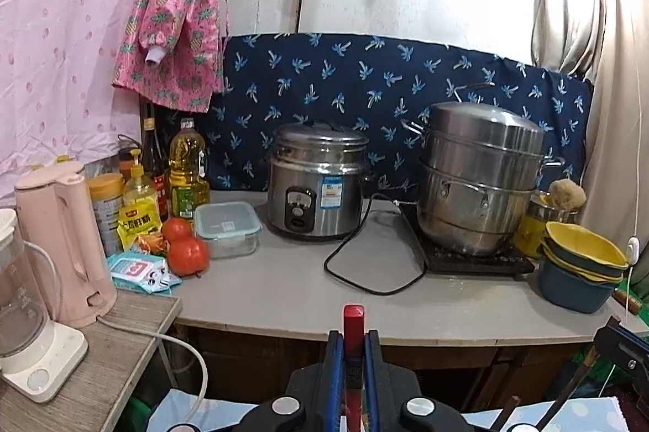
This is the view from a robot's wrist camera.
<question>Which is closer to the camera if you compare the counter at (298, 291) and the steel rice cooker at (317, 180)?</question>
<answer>The counter.</answer>
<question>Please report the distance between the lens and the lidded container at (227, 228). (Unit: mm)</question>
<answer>~697mm.</answer>
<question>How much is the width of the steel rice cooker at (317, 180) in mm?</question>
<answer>~226mm.</answer>
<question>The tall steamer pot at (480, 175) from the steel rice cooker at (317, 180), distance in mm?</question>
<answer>~351mm.</answer>
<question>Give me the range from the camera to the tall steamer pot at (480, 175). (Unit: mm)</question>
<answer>~650mm.</answer>
